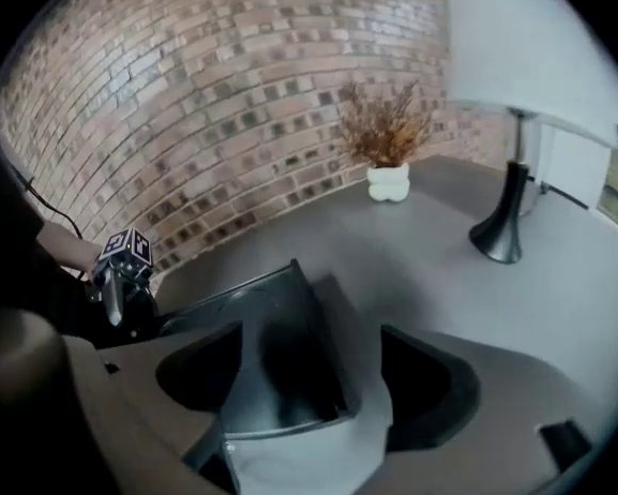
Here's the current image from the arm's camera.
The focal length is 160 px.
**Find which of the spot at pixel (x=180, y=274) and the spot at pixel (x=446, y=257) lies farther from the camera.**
the spot at pixel (x=180, y=274)

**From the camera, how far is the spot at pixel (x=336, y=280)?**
about 238 mm

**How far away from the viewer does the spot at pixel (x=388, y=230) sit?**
about 285 mm

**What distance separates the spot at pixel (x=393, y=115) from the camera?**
about 228 mm

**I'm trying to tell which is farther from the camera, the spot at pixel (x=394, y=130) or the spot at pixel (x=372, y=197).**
the spot at pixel (x=372, y=197)

